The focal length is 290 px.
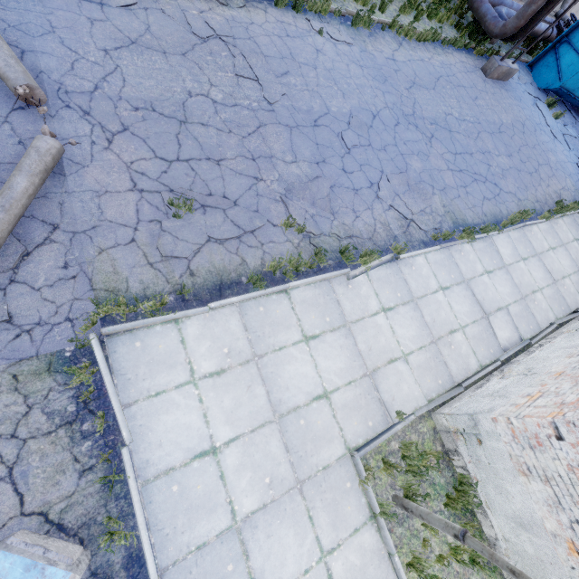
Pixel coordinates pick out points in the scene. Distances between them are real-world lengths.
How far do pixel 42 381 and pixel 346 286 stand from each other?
5.08 m

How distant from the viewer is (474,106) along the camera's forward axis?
1149cm

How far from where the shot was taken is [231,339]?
4.77 meters

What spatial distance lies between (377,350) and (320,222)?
297 centimetres

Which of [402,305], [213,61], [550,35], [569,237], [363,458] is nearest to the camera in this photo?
[363,458]

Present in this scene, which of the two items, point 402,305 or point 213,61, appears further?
point 213,61

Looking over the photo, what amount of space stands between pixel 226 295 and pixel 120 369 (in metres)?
1.89

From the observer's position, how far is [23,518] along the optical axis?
3236 mm

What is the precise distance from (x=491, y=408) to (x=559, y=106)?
62.9 ft

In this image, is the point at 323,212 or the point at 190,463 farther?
the point at 323,212

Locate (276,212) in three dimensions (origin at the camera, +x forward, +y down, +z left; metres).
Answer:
(6.03, -1.61, 0.27)

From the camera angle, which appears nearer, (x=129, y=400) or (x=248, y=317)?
(x=129, y=400)

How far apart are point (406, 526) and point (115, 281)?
6.14 metres

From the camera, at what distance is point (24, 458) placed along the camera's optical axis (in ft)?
11.2

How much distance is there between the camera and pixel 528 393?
499 centimetres

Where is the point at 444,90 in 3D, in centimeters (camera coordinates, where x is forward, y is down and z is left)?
(1096, -752, -587)

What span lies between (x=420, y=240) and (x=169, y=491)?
23.9ft

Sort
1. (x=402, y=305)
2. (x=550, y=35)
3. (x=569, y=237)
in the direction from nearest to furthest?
(x=402, y=305) < (x=569, y=237) < (x=550, y=35)

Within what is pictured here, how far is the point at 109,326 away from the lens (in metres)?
4.20

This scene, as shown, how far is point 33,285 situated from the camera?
4.02 meters

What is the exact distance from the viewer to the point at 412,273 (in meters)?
6.90

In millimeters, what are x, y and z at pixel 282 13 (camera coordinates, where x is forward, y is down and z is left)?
(8680, -8286, 203)

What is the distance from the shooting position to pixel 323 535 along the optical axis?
14.1ft
